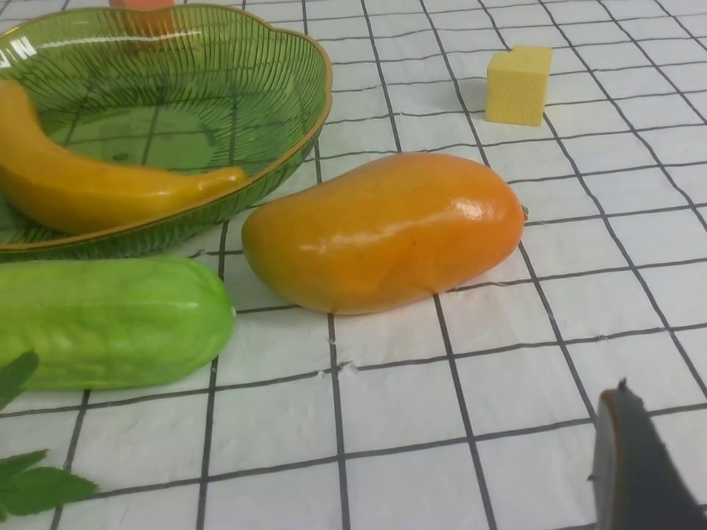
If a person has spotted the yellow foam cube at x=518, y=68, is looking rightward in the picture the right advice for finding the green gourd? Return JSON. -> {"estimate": "no"}
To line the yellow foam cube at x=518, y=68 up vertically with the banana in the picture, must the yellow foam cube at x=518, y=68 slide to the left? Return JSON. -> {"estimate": "yes"}
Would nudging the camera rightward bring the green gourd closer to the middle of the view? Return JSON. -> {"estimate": "no"}
